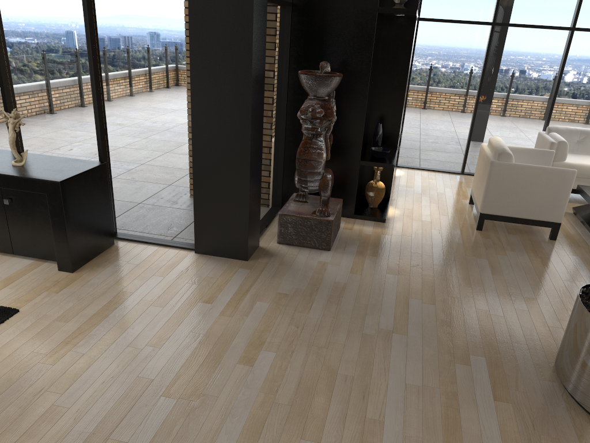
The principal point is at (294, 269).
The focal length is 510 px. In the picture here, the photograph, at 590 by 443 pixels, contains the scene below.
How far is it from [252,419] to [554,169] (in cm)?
408

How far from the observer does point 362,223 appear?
5426mm

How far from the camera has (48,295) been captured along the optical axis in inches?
144

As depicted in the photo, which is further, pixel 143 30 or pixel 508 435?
pixel 143 30

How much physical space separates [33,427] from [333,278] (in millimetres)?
2444

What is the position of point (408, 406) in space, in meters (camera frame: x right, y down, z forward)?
(0.63, 0.76, 2.82)

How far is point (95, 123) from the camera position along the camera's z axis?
13.9ft

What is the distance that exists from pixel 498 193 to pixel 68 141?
164 inches

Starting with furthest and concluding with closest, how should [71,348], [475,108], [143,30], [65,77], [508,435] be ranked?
[475,108], [65,77], [143,30], [71,348], [508,435]

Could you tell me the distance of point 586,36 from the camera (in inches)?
260

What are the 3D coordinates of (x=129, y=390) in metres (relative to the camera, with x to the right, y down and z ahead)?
(-0.91, 0.66, 2.80)

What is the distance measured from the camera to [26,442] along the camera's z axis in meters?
2.42

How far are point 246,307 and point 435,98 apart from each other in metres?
5.10

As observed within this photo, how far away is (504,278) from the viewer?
4.40m

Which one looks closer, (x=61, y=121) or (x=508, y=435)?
(x=508, y=435)

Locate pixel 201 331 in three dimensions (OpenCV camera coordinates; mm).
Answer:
(-621, 405, 3373)

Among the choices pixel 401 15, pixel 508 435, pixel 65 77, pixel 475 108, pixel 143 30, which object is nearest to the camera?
pixel 508 435

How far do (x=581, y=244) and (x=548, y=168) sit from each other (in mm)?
895

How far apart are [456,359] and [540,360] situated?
1.86 feet

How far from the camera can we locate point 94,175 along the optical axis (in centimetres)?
409

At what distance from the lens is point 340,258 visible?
4570 mm

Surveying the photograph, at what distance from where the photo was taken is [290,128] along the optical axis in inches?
208
